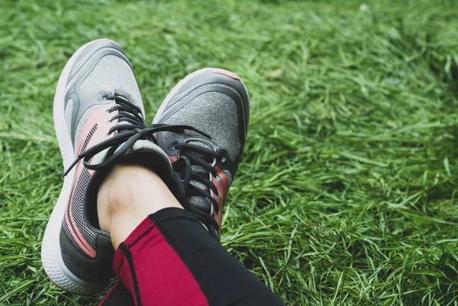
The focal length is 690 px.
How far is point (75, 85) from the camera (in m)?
0.819
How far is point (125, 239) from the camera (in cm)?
59.5
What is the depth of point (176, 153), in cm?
72.8
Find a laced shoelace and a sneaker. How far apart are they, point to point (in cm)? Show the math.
Laced shoelace: at (124, 134), depth ≈ 65.4 cm
Sneaker: at (89, 158), depth ≈ 65.7 cm
Gap across the image ≈ 4.0 cm
Depth gap = 65.7 − 65.4 = 0.3 cm
Total distance = √(gap across the image² + depth gap²) = √(4.0² + 0.3²) = 4.0 cm
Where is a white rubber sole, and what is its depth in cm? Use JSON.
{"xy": [59, 206], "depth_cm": 72.1}
